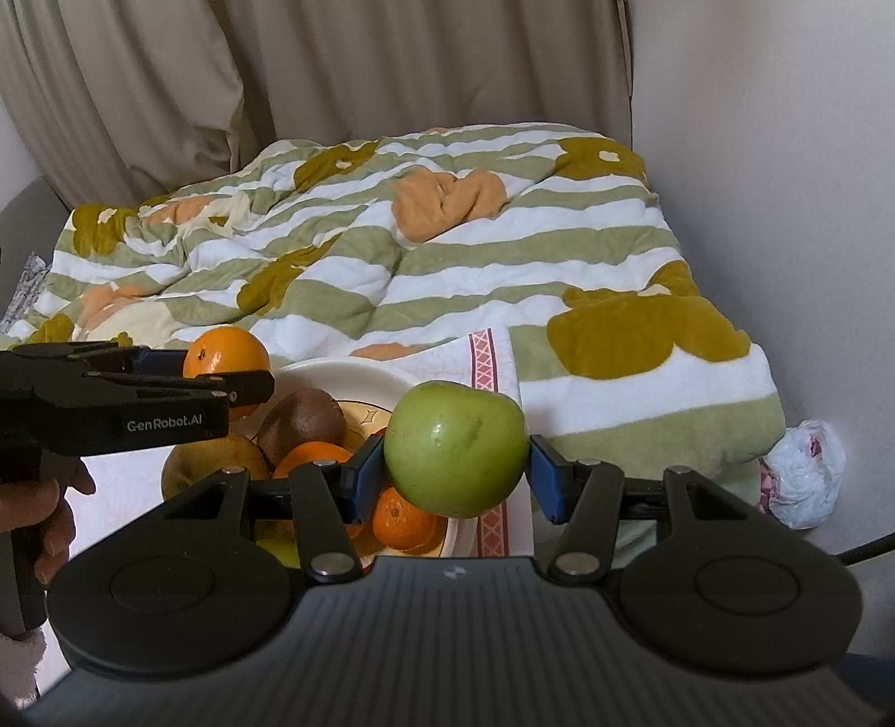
In which direction, right or left, would the kiwi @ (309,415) travel across the frame if it were brought toward the middle?
right
Which side of centre, left or right, is the only one the kiwi is absent from?
right
In which direction, leftward or rightward from the camera, would a sideways sweep of the green apple bring it into contact with the orange @ (225,349)?
leftward
If someone at the camera is told to take the rightmost of the two, which do they pick, the green apple or the orange @ (225,349)?
the green apple
